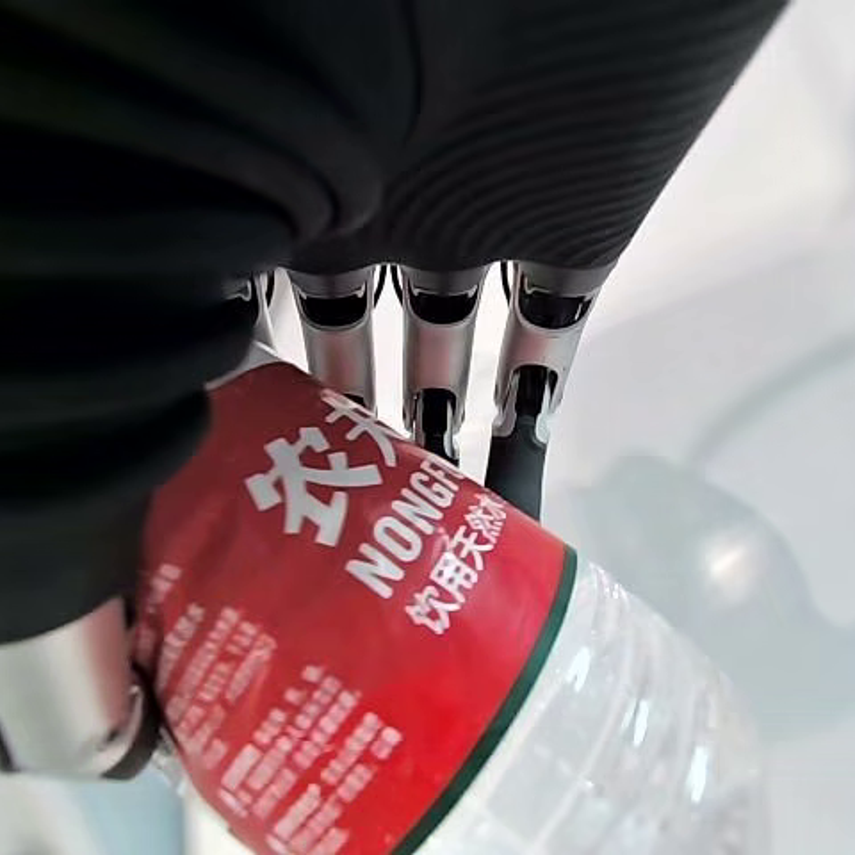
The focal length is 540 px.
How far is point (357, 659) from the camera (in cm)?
7.6
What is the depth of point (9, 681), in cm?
6.7
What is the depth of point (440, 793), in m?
0.074
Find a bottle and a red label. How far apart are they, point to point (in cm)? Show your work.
Bottle: at (387, 667), depth ≈ 7.7 cm
Red label: at (346, 601), depth ≈ 7.8 cm
Difference across the image ≈ 1.1 cm
Depth difference = 7.8 - 7.7 = 0.1 cm
Straight-line distance = sqrt(difference across the image^2 + depth difference^2) = sqrt(1.1^2 + 0.1^2) = 1.1 cm
